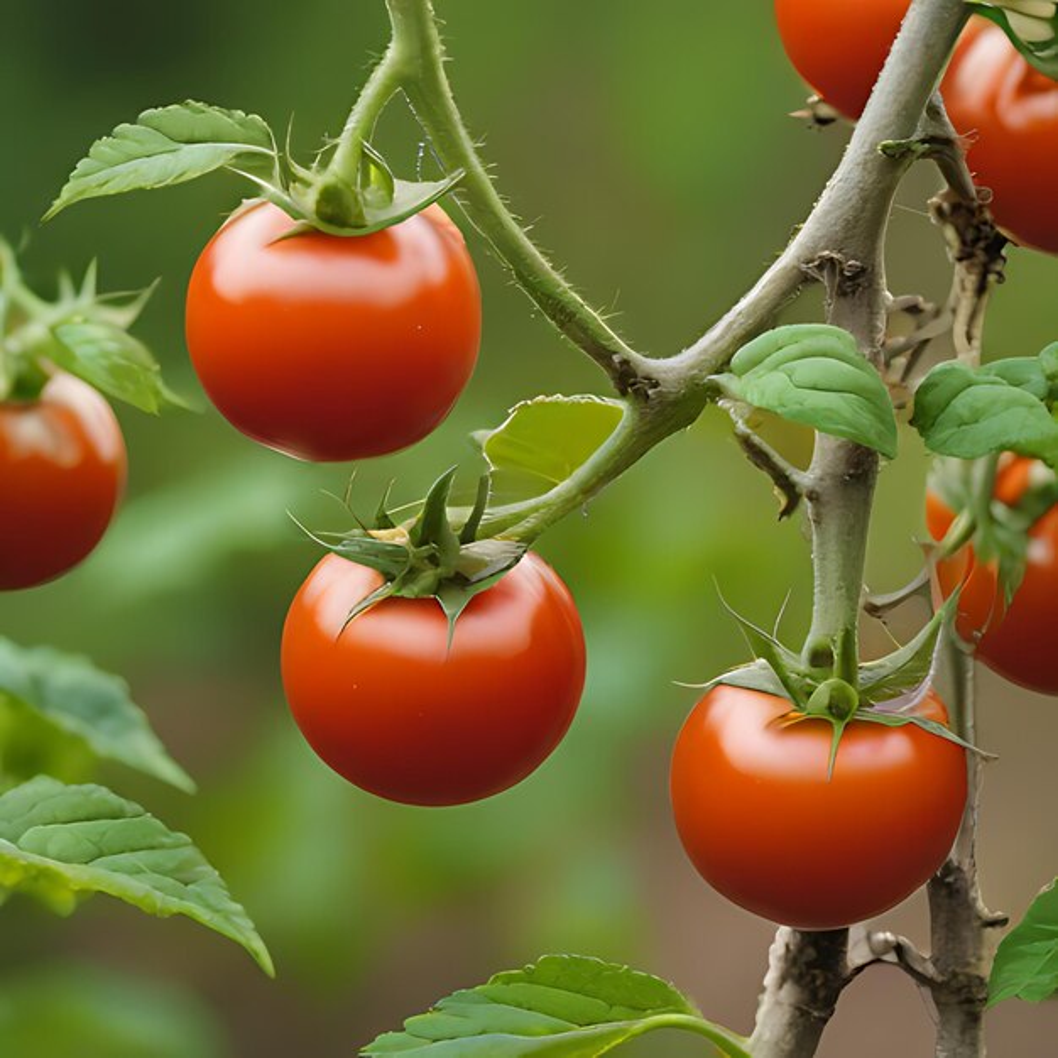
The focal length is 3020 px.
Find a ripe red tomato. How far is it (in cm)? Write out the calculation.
Position in the image: (435, 687)
Endpoints: (283, 680), (580, 683)
Apparent size = √((580 - 283)² + (683 - 680)²) = 297 px
Physical size ≈ 4.9 cm
Depth = focal length × physical size / apparent size = 3020 × 4.9 / 297 = 49.8 cm
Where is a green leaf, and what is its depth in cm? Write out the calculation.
Position in the image: (551, 1016)
Endpoints: (362, 1053), (744, 1040)
Apparent size = √((744 - 362)² + (1053 - 1040)²) = 382 px
Physical size ≈ 6.5 cm
Depth = focal length × physical size / apparent size = 3020 × 6.5 / 382 = 51.4 cm
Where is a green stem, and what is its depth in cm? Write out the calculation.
Position in the image: (369, 114)
Endpoints: (337, 178), (401, 41)
Apparent size = √((401 - 337)² + (178 - 41)²) = 151 px
Physical size ≈ 2.3 cm
Depth = focal length × physical size / apparent size = 3020 × 2.3 / 151 = 46.0 cm
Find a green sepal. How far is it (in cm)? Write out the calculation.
Position in the image: (906, 659)
Endpoints: (866, 702), (957, 592)
Apparent size = √((957 - 866)² + (702 - 592)²) = 143 px
Physical size ≈ 2.3 cm
Depth = focal length × physical size / apparent size = 3020 × 2.3 / 143 = 48.6 cm
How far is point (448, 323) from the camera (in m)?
0.482
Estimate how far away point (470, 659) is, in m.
0.492
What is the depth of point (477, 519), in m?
0.497
